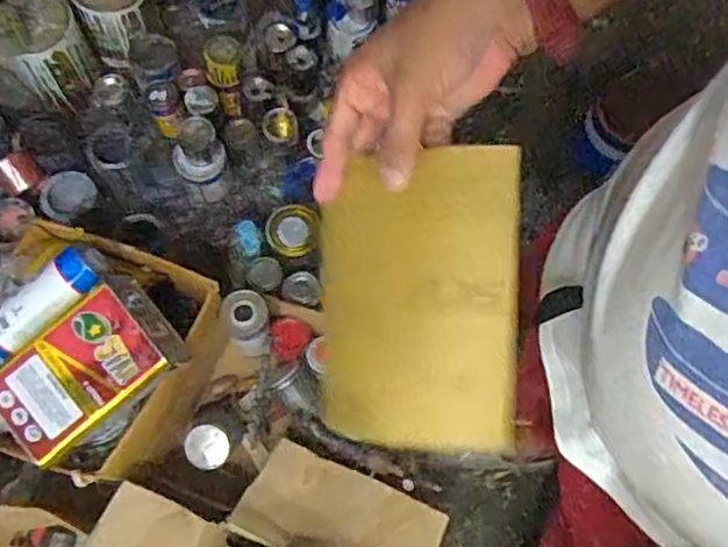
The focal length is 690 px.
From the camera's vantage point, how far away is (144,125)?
139.1 cm

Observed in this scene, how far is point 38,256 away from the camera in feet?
3.652

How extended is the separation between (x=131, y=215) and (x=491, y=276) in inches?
40.67

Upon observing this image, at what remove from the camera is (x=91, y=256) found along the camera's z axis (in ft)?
3.424

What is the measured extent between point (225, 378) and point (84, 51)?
2.326ft

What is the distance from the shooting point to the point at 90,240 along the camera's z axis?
1.128 metres

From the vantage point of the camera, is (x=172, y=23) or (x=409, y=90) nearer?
(x=409, y=90)

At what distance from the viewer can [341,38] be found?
148.9 cm

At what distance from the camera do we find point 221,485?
1.279 metres

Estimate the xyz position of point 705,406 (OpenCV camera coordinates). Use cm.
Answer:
(16.2, 6.3, 32.8)

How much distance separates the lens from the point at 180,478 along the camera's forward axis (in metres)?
1.252

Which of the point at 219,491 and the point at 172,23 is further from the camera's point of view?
the point at 172,23

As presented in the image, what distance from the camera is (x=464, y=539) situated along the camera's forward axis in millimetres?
1231

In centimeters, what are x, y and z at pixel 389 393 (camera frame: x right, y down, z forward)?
(1.6, 7.8, 44.6)

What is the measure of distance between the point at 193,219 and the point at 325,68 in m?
0.430

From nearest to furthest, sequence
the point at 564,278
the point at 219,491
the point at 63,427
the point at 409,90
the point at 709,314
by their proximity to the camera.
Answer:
the point at 709,314, the point at 409,90, the point at 564,278, the point at 63,427, the point at 219,491

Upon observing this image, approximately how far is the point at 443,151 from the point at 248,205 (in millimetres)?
1096

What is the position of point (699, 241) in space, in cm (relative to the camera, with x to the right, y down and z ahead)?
(15.0, -1.4, 31.0)

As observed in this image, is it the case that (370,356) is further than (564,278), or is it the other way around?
(564,278)

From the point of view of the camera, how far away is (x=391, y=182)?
440 millimetres

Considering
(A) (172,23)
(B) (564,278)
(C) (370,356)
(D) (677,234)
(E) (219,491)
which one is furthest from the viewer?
(A) (172,23)

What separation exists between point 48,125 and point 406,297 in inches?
47.94

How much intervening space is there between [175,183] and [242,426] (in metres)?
0.510
